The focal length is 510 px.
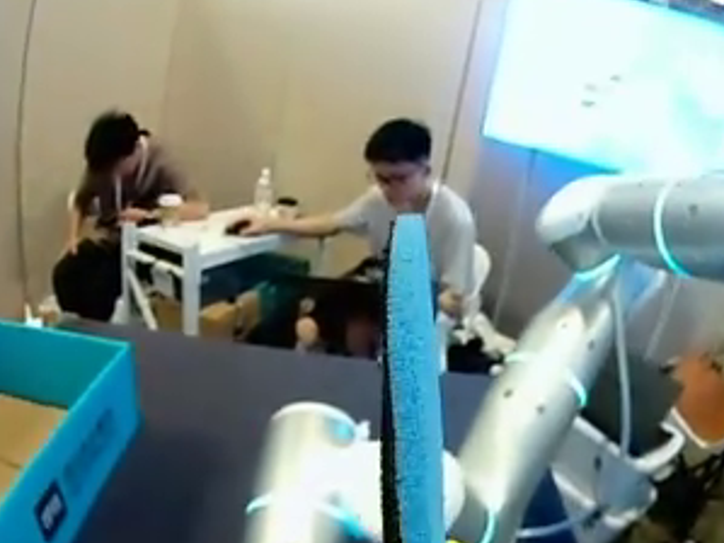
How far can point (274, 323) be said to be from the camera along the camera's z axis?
1977mm

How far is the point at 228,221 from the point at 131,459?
147.6cm

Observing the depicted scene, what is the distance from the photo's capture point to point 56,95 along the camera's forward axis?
198.1cm

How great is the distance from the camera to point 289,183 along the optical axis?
2.372 metres

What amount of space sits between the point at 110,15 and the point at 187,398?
2.135 m

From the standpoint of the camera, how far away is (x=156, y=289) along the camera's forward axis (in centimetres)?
174.8

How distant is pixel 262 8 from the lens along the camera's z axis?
2201 millimetres

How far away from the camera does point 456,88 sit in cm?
202.9

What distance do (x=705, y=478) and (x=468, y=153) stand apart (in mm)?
1716

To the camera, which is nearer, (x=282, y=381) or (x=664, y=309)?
(x=282, y=381)

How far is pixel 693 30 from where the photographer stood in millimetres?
1313

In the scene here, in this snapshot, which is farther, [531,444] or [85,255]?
[85,255]

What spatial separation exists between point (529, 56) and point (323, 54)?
939 millimetres

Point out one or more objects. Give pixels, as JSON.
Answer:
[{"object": "insole", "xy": [415, 386]}]

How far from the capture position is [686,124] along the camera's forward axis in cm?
142.8

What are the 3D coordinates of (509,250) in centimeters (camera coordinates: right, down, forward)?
(60.2, -9.3, 204.8)

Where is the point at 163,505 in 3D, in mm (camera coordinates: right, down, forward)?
(-262, 283, 568)

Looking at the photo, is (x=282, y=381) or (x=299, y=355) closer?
(x=282, y=381)
